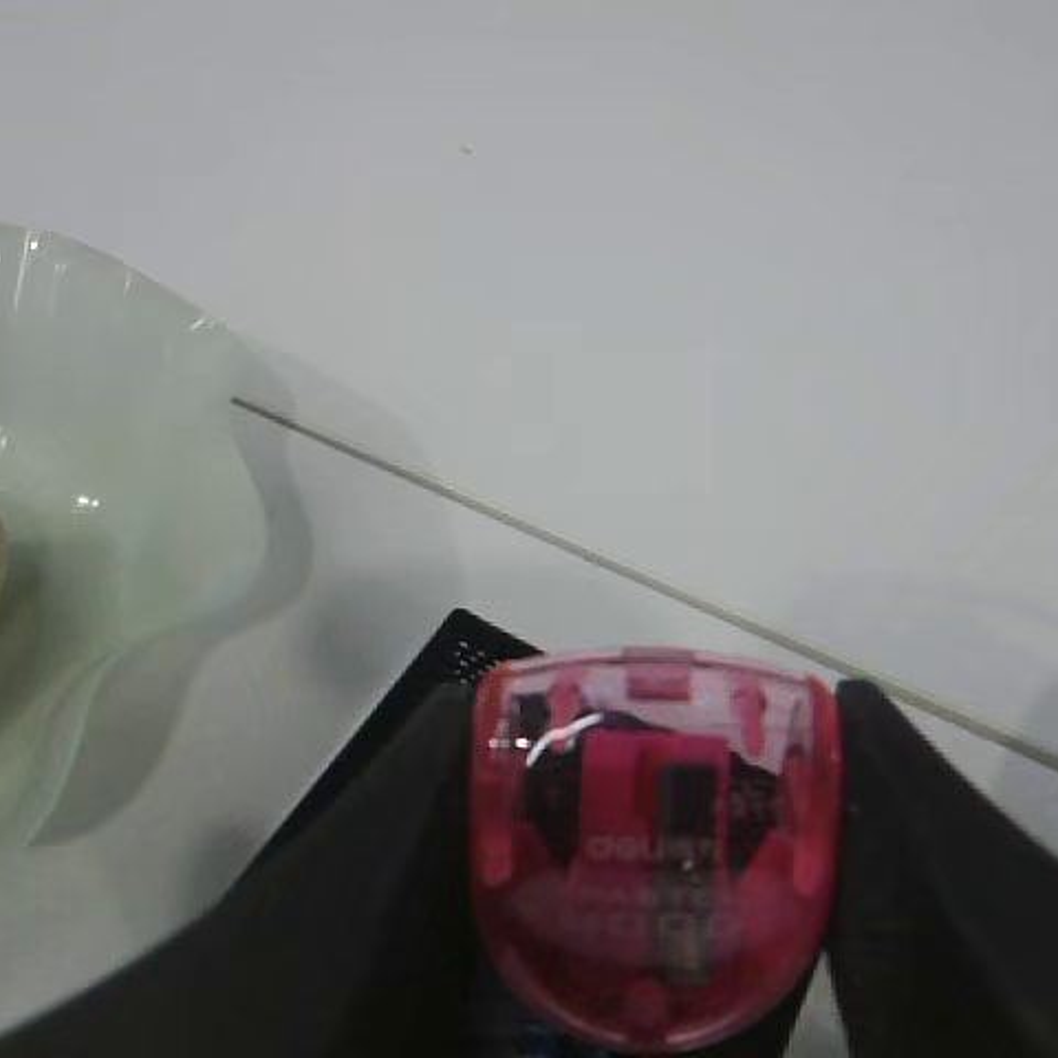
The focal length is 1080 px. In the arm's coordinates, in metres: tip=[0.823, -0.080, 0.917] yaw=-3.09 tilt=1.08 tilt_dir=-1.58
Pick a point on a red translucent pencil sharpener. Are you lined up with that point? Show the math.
Red translucent pencil sharpener: pixel (657, 876)
Where the gripper would land, going straight down: (646, 713)
Error right in the image: about 0.000 m
Error up in the image: about -0.020 m
Image right, in the arm's axes = (cos(yaw), sin(yaw)) = (cos(-3.09), sin(-3.09)) = (-0.999, -0.052)
Image up, in the arm's axes = (-sin(yaw), cos(yaw)) = (0.052, -0.999)
Move = error right * image right + error up * image up = 0.000 * (-0.999, -0.052) + (-0.020) * (0.052, -0.999) = (-0.001, 0.020) m
New position = tip + move = (0.823, -0.080) + (-0.001, 0.020) = (0.822, -0.060) m
Length of the move = sqrt((-0.001)^2 + 0.020^2) = 0.02002 m
Lined up (within 0.02 m)? 0.02002 >= 0.02, so no
